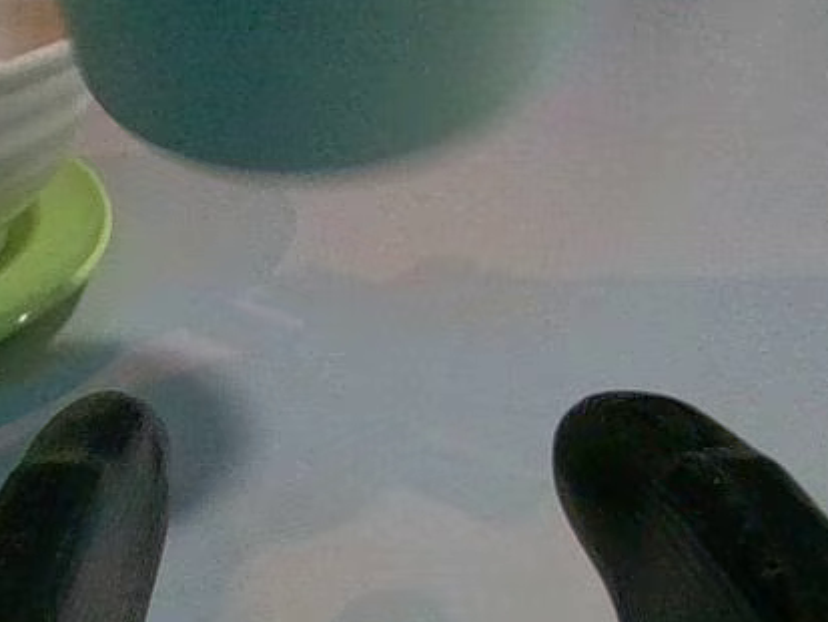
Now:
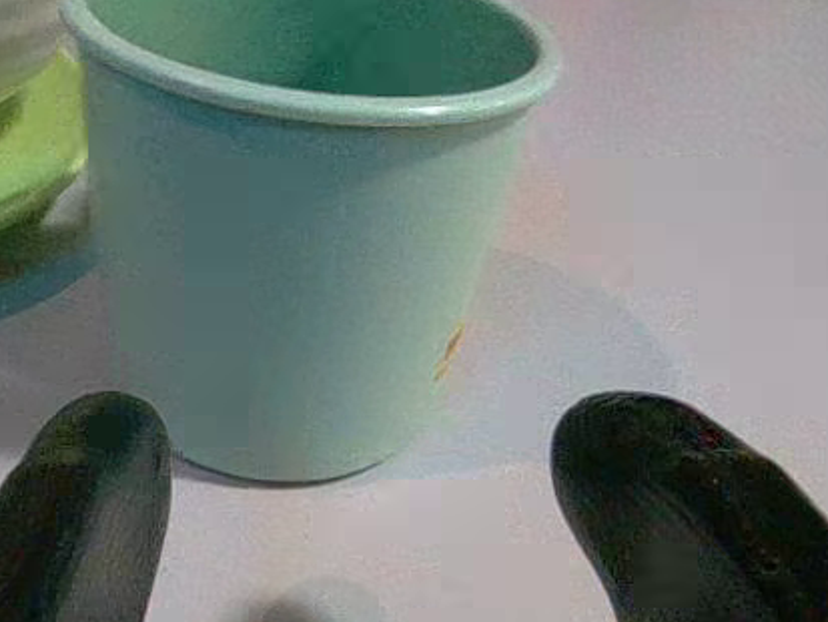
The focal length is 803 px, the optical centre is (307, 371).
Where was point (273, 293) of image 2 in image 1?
moved
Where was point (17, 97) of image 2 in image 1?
[32, 208]
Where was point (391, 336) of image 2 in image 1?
moved
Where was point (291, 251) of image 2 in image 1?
moved
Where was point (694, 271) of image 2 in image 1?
[703, 261]
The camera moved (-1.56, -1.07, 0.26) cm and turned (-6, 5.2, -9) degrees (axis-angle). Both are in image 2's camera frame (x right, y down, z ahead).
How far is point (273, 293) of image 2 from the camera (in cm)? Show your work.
Match in image 1: it moved, so can't triangulate
Estimated depth: about 12.9 cm
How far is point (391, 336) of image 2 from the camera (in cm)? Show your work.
Match in image 1: it moved, so can't triangulate
Estimated depth: about 14.1 cm
